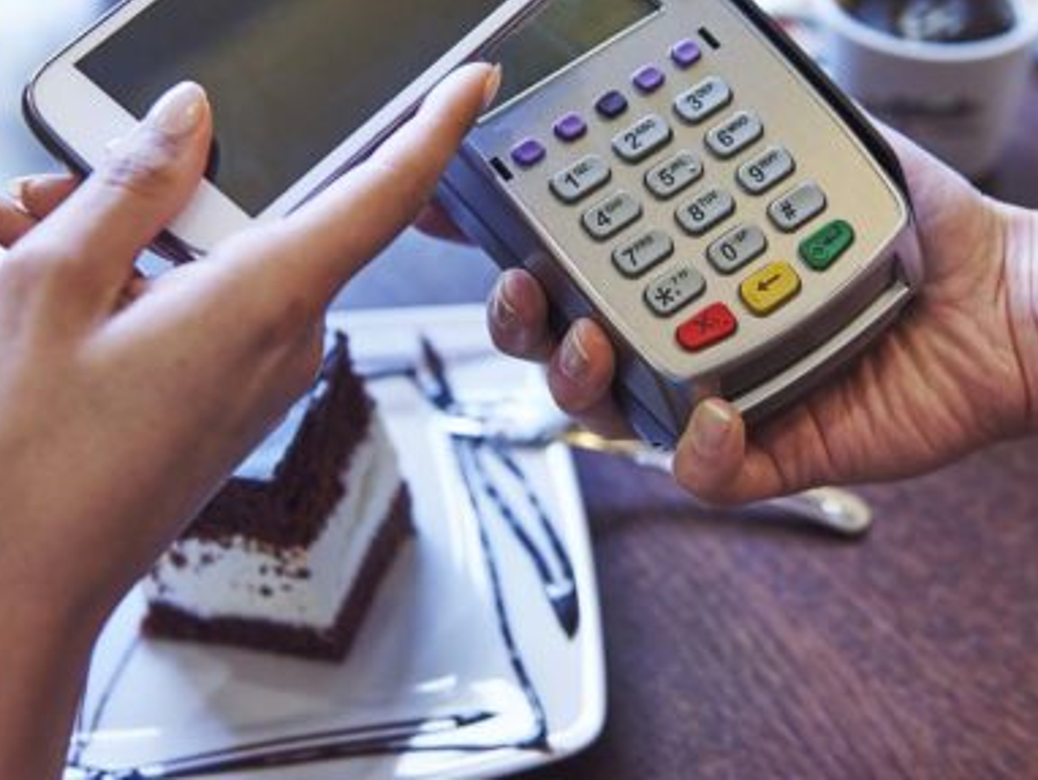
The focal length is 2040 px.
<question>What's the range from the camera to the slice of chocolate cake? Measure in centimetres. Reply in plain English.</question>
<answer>From the look of it, the slice of chocolate cake is 55.4 cm from the camera.</answer>
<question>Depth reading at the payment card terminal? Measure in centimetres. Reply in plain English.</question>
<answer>From where the picture was taken, the payment card terminal is about 54.3 cm away.</answer>
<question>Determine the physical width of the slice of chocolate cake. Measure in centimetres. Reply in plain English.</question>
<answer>The real-world width of the slice of chocolate cake is close to 5.1 cm.</answer>
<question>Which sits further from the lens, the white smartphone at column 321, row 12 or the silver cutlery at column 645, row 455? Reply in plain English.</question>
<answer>Of the silver cutlery at column 645, row 455 and the white smartphone at column 321, row 12, the more remote from the camera is the silver cutlery.</answer>
